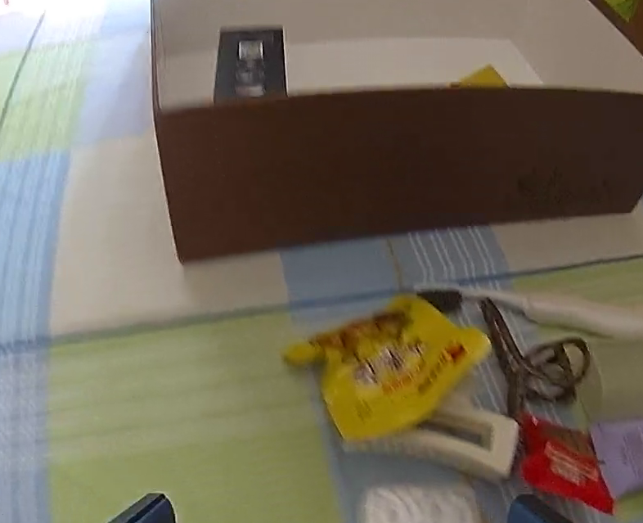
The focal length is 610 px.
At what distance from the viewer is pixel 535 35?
1.735 ft

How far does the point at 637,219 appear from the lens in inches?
16.99

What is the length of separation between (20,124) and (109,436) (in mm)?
294

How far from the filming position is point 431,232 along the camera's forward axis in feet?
1.32

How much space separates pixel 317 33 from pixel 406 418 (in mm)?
386

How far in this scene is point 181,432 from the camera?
305mm

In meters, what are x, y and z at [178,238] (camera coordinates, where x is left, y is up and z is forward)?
(0.084, 0.015, 0.353)

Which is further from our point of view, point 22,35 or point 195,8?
point 22,35

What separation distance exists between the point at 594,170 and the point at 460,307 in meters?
0.14

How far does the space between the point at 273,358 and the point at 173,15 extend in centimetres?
31.8

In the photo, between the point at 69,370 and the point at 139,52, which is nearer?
the point at 69,370

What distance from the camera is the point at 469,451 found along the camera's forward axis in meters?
0.28

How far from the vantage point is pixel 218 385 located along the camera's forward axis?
325 millimetres

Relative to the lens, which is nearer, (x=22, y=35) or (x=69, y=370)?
(x=69, y=370)

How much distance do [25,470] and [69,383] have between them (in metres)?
0.06

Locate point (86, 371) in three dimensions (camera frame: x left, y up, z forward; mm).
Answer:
(134, -59, 324)

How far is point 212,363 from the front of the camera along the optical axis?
1.091ft

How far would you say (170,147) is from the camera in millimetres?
298

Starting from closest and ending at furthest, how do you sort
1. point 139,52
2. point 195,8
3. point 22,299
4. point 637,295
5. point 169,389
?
point 169,389
point 22,299
point 637,295
point 195,8
point 139,52

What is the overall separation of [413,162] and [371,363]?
0.12m

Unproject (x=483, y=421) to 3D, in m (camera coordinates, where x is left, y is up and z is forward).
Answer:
(-0.082, -0.079, 0.291)

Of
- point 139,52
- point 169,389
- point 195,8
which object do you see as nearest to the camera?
point 169,389

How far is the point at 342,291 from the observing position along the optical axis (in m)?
0.37
